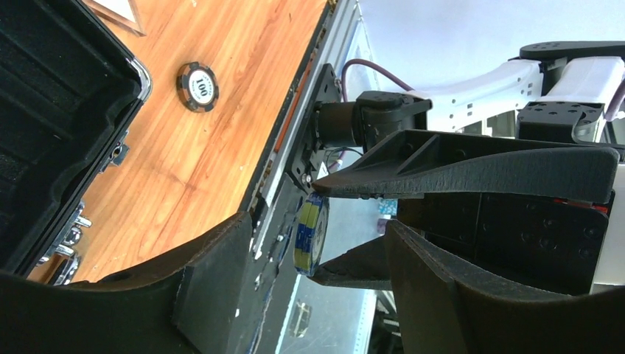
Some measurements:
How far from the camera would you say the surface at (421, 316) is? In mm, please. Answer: 91 mm.
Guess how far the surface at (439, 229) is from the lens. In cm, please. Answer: 18.8 cm.
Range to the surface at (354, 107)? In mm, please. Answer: 411 mm.
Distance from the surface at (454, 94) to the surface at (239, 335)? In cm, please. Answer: 37.1 cm.
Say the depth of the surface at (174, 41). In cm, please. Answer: 24.0 cm.
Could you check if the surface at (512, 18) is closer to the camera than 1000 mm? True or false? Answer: True.
